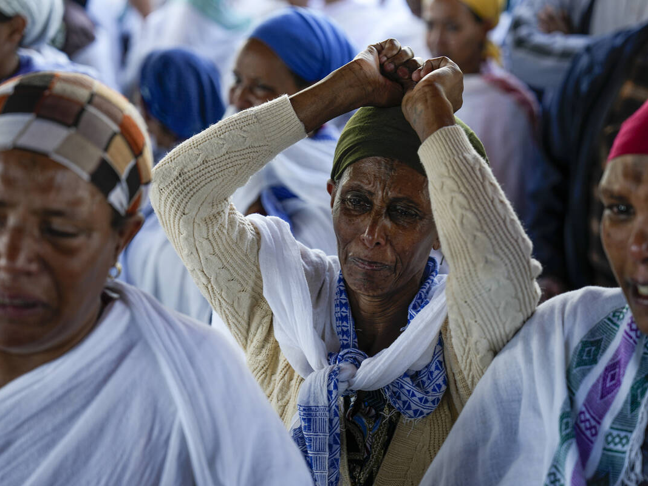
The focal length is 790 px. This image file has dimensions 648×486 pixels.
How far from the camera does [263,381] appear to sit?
2184mm

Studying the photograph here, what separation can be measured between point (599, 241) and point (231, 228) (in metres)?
2.14

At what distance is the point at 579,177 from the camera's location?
3745 mm

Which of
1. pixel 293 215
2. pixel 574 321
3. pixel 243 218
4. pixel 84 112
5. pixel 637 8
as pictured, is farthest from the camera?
pixel 637 8

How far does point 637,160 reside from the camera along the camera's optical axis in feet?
5.18

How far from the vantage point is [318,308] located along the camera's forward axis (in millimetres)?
2170

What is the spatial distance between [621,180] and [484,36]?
10.1ft

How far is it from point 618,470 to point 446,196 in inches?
27.1

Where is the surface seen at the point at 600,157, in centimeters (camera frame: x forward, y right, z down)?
(361, 125, -39)

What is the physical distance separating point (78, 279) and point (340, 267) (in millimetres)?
1009

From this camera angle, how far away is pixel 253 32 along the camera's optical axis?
131 inches

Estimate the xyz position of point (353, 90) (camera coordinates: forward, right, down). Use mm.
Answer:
(2064, 76, -396)

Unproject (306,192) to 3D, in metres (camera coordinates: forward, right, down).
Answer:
(3.21, -0.07, -0.20)

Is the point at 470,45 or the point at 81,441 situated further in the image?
the point at 470,45

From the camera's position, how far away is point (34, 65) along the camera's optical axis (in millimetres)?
3571

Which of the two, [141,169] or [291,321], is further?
[291,321]

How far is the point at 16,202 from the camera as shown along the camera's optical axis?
1276 millimetres

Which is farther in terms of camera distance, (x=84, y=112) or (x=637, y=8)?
(x=637, y=8)

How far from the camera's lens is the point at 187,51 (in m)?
4.57

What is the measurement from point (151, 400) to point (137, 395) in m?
0.03

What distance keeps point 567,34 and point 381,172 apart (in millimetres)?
2770

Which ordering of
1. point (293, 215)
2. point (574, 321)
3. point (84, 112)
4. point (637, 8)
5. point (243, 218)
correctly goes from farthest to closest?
point (637, 8)
point (293, 215)
point (243, 218)
point (574, 321)
point (84, 112)

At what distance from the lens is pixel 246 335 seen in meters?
2.22
